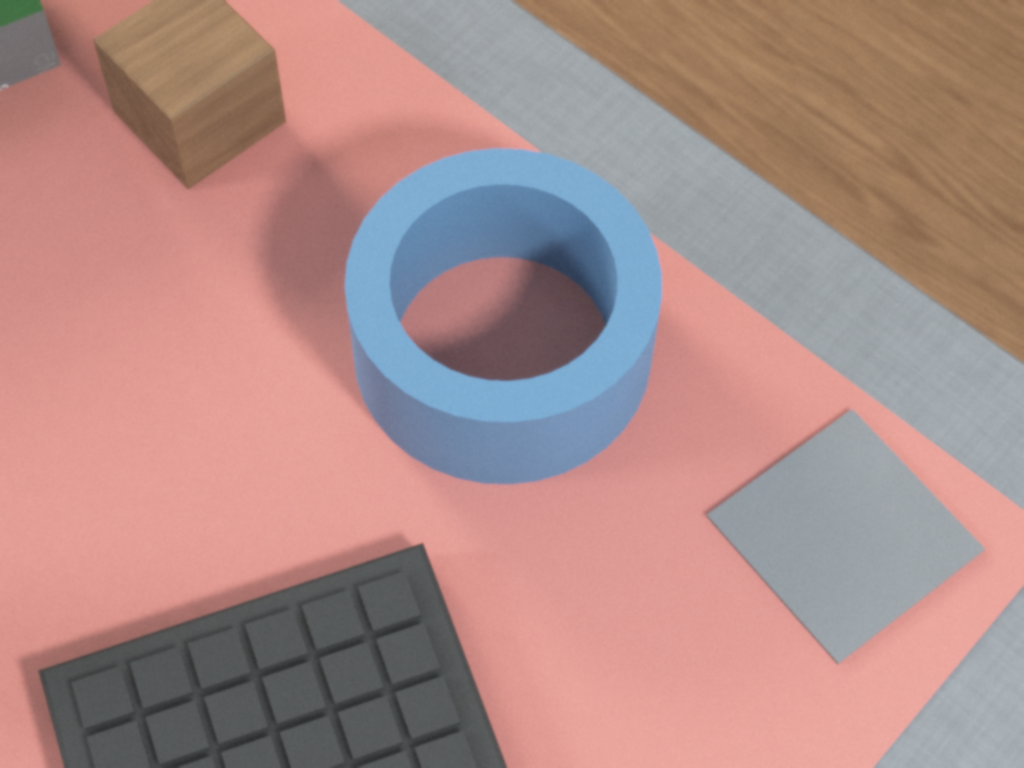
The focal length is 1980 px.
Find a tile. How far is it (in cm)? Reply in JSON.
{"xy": [845, 535], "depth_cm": 66.6}
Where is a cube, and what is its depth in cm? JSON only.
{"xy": [192, 83], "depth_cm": 69.5}
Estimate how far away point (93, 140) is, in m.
0.74
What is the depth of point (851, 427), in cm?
68.5
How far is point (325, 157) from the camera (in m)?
0.74
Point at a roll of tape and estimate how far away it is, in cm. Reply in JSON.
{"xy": [503, 224], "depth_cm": 69.8}
